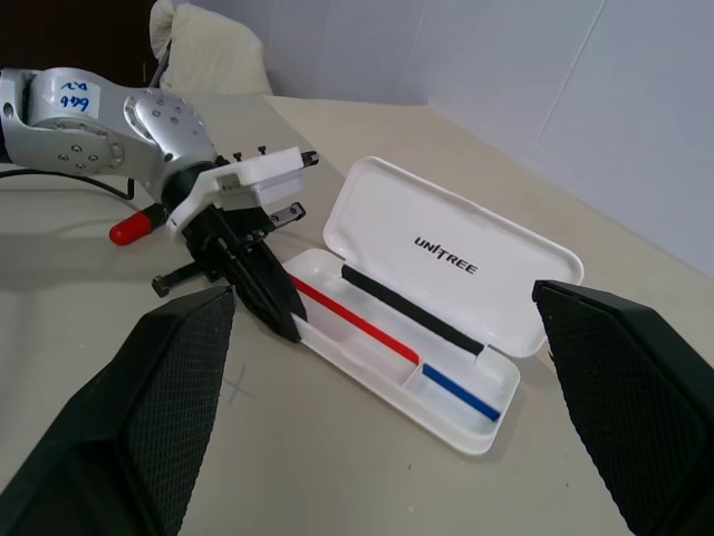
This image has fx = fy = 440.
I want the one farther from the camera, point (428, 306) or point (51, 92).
point (428, 306)
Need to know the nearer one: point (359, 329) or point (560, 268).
point (560, 268)
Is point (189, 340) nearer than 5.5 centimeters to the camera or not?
nope
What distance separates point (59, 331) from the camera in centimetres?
26.7 centimeters
